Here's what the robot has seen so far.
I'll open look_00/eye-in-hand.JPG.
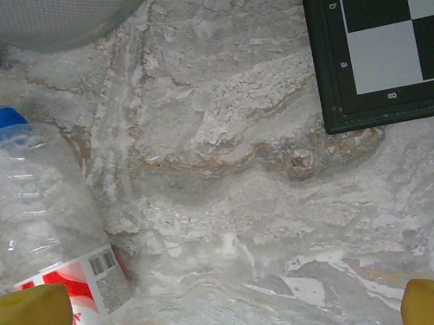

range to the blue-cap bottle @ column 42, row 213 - 24.7 centimeters
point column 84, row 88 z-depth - 29.7 centimeters
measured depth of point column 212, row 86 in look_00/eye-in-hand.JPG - 27.5 centimeters
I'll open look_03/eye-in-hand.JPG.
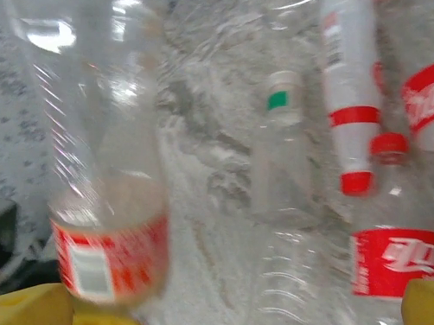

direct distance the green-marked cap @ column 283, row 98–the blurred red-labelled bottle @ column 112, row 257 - 24.0 centimeters
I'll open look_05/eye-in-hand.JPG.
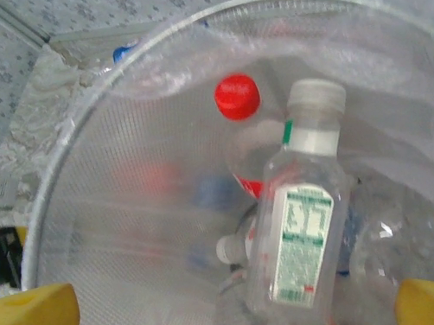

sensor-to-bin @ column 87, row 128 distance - 23.8 centimeters
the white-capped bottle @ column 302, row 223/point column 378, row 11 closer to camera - point column 378, row 11
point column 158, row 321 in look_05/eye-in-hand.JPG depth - 24.7 centimeters
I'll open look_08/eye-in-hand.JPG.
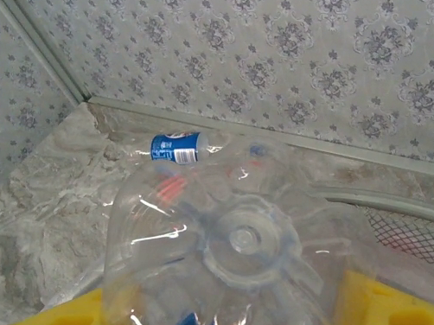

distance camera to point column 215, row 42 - 50.9 centimeters
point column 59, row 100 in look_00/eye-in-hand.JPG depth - 30.1 centimeters
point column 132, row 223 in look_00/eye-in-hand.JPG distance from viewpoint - 28.5 centimeters
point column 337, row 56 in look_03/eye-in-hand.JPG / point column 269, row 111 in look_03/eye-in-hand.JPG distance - 8.3 centimeters
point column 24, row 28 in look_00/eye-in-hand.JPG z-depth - 24.9 centimeters
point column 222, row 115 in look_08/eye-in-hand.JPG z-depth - 63.4 centimeters
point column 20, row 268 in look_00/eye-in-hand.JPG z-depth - 23.8 centimeters
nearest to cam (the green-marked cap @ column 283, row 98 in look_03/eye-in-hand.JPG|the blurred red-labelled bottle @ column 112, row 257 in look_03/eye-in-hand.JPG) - the blurred red-labelled bottle
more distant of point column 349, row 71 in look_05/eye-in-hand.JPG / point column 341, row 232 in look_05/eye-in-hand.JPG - point column 341, row 232 in look_05/eye-in-hand.JPG
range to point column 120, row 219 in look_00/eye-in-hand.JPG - 28.7 centimeters
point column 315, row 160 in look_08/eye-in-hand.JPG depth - 50.8 centimeters
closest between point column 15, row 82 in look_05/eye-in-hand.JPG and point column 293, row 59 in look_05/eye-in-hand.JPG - point column 293, row 59 in look_05/eye-in-hand.JPG
